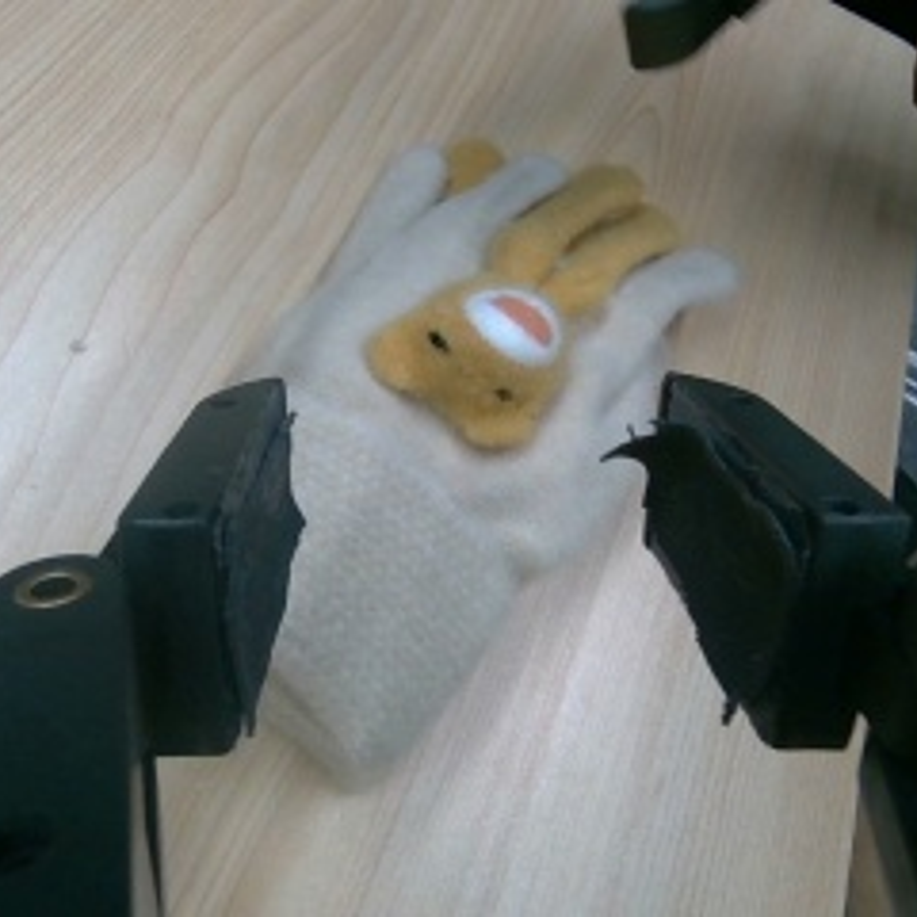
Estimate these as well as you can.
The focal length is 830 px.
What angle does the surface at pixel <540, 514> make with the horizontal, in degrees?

33

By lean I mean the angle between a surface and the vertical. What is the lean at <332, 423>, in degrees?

68

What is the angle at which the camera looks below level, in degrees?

59

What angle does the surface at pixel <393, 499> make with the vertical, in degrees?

76

